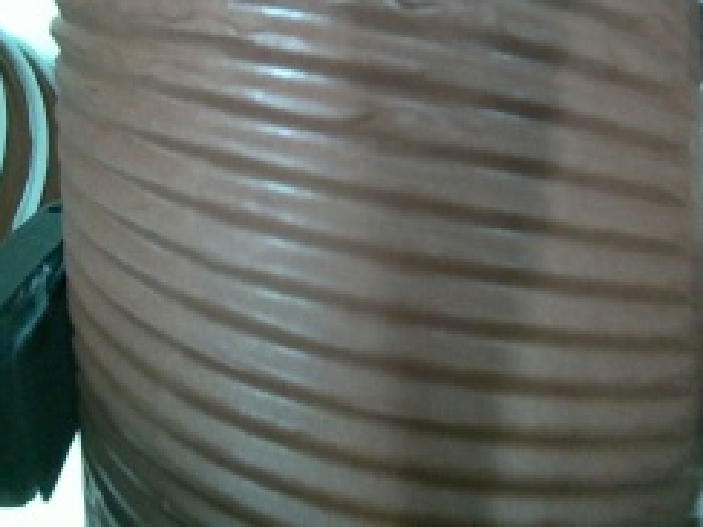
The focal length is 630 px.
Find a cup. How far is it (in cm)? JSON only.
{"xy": [384, 194], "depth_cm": 4.7}
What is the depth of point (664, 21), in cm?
5.2
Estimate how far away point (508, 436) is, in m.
0.049
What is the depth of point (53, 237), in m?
0.078
